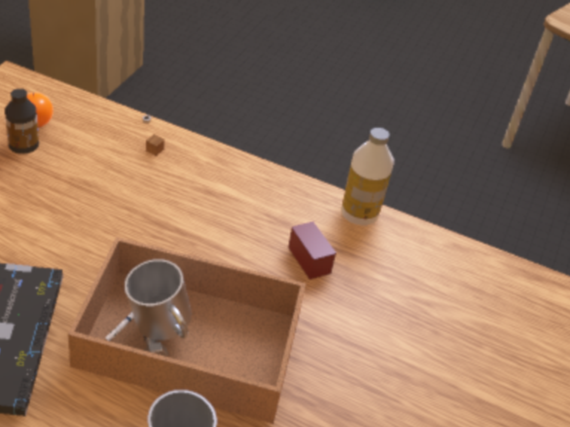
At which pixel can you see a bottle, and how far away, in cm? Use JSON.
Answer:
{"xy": [21, 122], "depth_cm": 147.3}

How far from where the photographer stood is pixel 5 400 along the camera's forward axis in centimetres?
112.5

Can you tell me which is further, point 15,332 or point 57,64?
point 57,64

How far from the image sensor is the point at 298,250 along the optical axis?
140.4 centimetres

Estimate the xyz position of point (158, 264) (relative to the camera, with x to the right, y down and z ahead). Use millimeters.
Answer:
(-185, 75, 1227)

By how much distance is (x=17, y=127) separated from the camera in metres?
1.478

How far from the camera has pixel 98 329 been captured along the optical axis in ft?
4.119

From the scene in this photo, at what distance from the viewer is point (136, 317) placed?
1.207 m

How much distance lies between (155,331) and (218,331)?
0.115 metres

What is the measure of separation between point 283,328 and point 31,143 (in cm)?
59.1

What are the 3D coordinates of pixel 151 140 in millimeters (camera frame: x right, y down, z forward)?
(-250, -136, 1558)

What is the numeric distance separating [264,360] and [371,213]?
1.184 feet

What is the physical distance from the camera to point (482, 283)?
1.440 metres

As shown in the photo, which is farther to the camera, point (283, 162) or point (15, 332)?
point (283, 162)

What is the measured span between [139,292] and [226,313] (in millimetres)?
148

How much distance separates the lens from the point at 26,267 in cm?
130.0

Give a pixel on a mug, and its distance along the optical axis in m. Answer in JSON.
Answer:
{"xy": [155, 289], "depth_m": 1.265}

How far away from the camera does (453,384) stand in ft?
4.209
